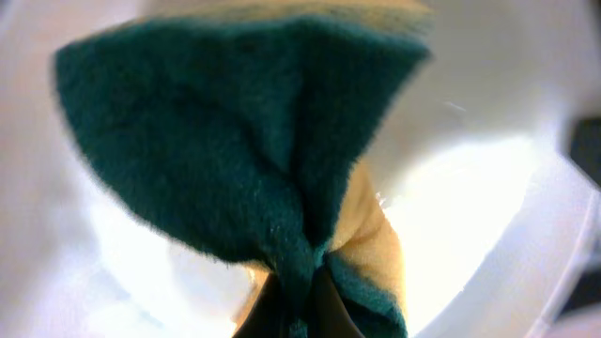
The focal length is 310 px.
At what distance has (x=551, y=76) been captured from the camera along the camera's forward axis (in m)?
0.12

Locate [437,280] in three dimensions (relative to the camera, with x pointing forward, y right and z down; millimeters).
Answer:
(141, 63, 52)

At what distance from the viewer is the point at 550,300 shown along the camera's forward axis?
166mm

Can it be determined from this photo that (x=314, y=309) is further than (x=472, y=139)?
No

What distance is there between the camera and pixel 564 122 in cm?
12.4

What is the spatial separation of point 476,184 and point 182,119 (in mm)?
115

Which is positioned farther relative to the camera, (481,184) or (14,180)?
(481,184)

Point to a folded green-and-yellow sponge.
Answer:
(235, 161)

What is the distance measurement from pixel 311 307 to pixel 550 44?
0.12 metres

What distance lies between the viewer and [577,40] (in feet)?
0.37

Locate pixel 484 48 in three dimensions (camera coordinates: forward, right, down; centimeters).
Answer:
(10.6, 6.4, -4.3)

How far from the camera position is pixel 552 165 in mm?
132

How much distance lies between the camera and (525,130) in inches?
4.80

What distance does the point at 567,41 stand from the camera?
0.11m

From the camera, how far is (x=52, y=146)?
0.287 feet

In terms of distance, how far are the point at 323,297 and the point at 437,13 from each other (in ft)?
0.30

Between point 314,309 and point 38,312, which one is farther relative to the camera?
point 38,312

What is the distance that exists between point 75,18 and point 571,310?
0.26 metres
